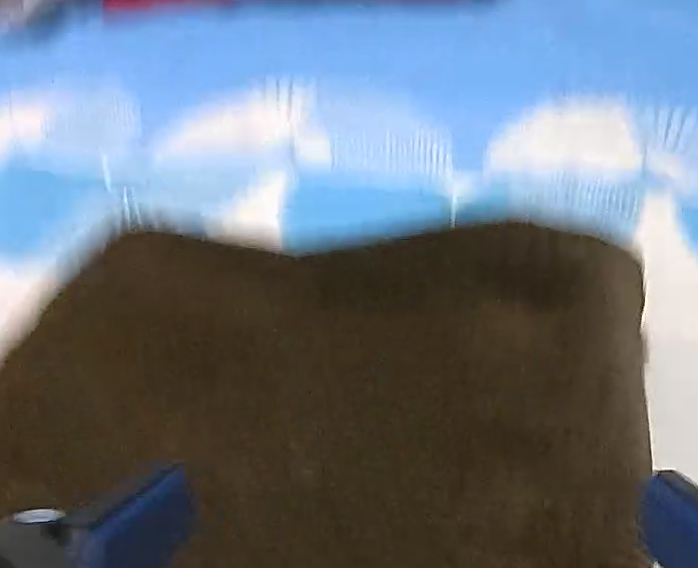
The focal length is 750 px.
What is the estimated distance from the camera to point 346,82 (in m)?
0.769

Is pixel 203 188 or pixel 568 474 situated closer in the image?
pixel 568 474

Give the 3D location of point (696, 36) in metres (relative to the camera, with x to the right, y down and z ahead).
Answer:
(0.431, -0.315, 0.828)

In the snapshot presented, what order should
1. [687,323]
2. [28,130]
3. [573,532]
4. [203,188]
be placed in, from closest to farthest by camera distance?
[573,532], [687,323], [203,188], [28,130]

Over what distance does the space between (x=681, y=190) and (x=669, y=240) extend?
0.076m

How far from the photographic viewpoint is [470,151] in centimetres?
63.3

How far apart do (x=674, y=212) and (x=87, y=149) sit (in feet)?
1.805

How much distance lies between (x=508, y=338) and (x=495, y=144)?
358 millimetres

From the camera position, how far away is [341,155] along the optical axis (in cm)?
64.7

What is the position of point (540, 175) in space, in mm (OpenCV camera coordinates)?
(156, -90, 595)

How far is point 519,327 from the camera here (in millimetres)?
325

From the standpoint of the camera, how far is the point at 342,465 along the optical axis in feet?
0.959

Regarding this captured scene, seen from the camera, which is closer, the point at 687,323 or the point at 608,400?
the point at 608,400

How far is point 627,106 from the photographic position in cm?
68.3

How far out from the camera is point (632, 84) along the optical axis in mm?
719

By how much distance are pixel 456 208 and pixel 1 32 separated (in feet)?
2.822

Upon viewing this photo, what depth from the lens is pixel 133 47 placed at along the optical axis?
3.059 ft

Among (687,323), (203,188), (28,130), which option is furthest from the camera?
(28,130)

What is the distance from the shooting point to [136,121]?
0.745 metres

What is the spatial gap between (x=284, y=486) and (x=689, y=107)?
0.587 metres

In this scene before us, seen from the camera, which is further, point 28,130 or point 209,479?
point 28,130

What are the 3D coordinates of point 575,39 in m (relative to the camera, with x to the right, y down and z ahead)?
(0.264, -0.293, 0.824)

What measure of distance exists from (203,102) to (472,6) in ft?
1.326
